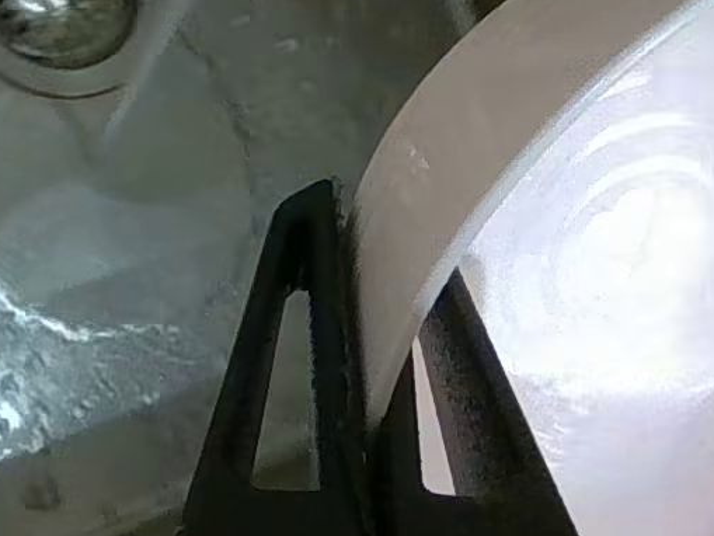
### Give me the direct distance from pixel <326, 84> to pixel <75, 278>. Measure in millimetres. Digits only.
179

### So how far away from us is pixel <373, 101> in this picture, in millimetres? Digits only.
529

### Between pixel <413, 24> and pixel <27, 466>, which is further from where the shot was taken?
pixel <413, 24>

### Camera distance of pixel <229, 136>, in millimetres? Digits only.
488

### quick q: pixel <75, 278> farther from cam than pixel <326, 84>? Yes or no?
no

